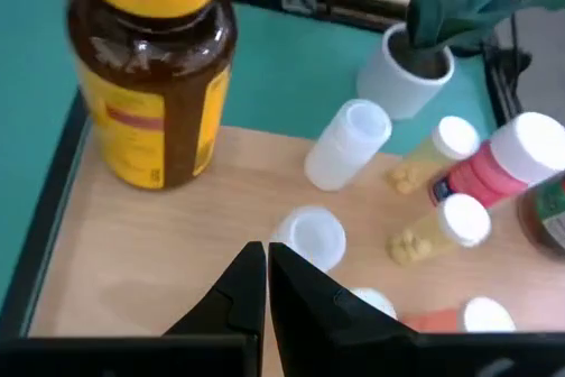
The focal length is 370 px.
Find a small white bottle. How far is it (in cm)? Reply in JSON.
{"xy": [354, 136], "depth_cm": 20.1}
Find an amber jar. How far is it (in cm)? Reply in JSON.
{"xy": [153, 45], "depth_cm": 13.5}
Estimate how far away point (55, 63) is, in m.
0.426
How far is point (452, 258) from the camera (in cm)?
24.6
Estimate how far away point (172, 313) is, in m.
0.199
